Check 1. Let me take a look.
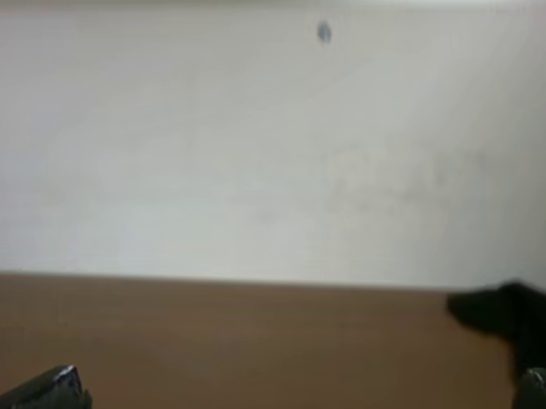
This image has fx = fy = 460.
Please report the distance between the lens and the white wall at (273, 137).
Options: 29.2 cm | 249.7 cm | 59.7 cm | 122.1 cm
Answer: 59.7 cm
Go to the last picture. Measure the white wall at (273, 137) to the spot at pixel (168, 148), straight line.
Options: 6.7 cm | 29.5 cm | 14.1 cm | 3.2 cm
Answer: 14.1 cm
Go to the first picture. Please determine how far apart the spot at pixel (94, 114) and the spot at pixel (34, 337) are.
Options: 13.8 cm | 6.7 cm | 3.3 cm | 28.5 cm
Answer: 28.5 cm
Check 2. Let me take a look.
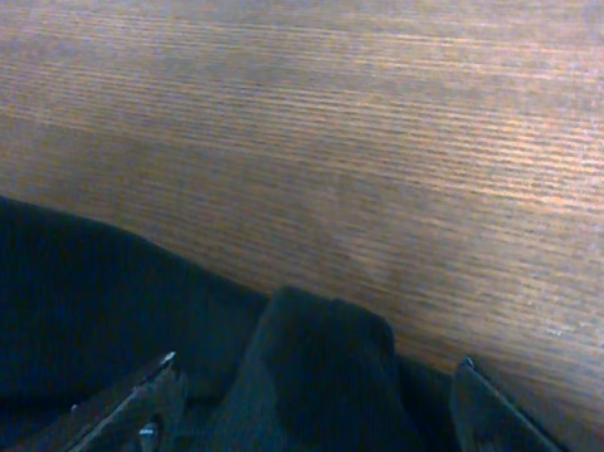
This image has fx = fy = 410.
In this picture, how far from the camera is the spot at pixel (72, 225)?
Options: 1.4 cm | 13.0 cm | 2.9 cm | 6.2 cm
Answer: 13.0 cm
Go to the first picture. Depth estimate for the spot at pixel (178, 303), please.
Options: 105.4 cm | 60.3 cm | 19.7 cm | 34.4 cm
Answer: 60.3 cm
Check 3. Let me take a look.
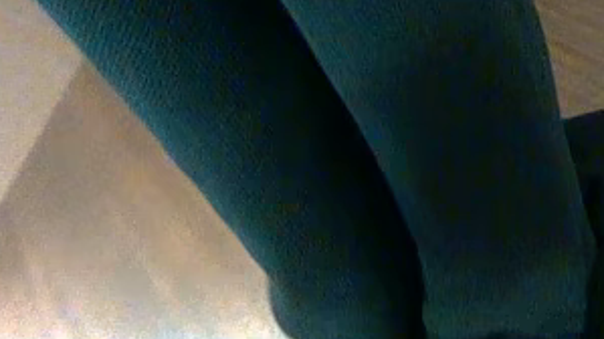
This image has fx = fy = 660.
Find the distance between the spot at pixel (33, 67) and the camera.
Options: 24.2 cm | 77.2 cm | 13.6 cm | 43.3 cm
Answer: 77.2 cm
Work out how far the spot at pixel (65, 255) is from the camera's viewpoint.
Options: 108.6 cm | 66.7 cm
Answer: 66.7 cm
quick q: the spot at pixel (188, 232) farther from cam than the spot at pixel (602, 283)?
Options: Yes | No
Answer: Yes
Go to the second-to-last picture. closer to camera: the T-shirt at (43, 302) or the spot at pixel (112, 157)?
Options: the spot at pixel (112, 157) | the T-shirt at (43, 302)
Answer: the T-shirt at (43, 302)
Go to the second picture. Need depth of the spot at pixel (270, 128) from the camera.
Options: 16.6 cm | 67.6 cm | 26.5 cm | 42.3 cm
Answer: 16.6 cm
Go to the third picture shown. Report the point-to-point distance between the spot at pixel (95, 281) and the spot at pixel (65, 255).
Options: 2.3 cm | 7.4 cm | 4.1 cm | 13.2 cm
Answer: 7.4 cm
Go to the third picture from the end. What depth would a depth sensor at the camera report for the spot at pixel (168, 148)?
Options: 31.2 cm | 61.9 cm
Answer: 61.9 cm
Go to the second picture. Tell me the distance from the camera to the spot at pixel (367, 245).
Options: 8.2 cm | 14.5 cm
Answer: 14.5 cm
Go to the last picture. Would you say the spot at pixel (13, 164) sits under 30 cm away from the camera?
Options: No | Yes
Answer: No
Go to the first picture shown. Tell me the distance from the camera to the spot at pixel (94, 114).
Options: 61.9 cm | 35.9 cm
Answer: 61.9 cm
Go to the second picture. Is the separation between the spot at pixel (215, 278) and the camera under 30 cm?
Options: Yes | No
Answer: Yes
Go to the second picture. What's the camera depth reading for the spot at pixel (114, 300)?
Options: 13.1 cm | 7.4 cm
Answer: 13.1 cm
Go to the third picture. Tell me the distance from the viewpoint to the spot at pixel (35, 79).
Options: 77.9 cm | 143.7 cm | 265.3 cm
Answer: 77.9 cm
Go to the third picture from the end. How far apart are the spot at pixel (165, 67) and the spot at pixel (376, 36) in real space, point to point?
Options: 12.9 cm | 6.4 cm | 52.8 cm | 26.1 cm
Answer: 26.1 cm
